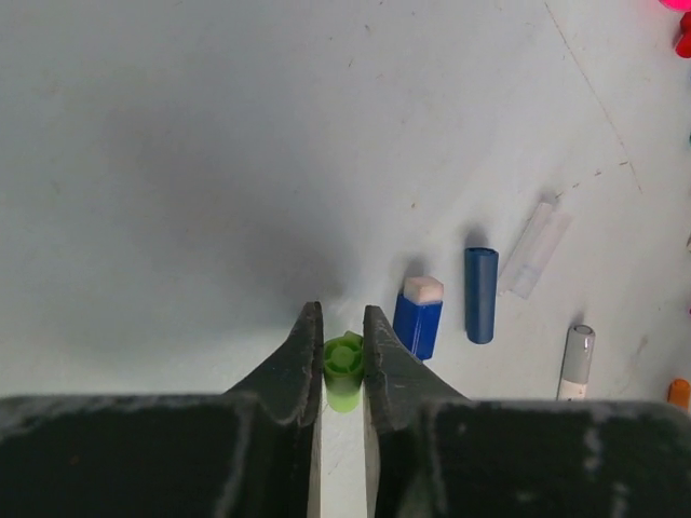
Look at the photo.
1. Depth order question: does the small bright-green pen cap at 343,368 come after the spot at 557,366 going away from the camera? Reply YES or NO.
NO
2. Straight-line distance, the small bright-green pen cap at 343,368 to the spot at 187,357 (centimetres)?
About 4.6 centimetres
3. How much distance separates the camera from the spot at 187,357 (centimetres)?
About 13.6 centimetres
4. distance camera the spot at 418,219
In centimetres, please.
About 16.2 centimetres
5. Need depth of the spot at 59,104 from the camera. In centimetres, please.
About 10.1 centimetres
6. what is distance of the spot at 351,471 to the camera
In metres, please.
About 0.188 metres
